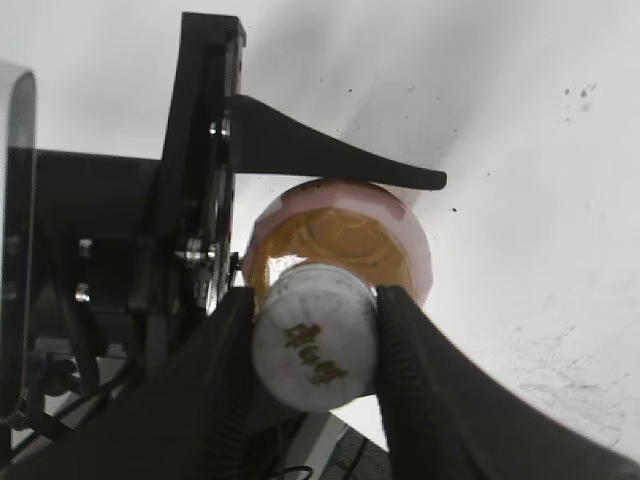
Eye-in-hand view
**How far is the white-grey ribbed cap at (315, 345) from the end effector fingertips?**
0.017 m

